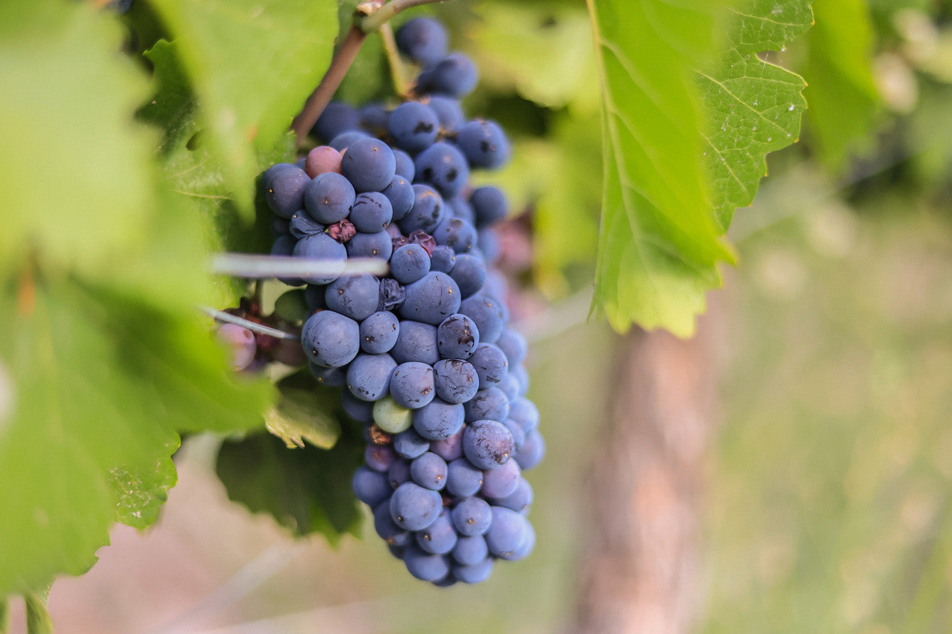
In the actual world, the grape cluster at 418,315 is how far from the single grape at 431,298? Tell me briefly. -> Somewhere around 6 millimetres.
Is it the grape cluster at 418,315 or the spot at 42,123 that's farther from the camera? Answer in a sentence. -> The grape cluster at 418,315 is the farther one.
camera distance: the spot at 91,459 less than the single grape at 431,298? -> yes
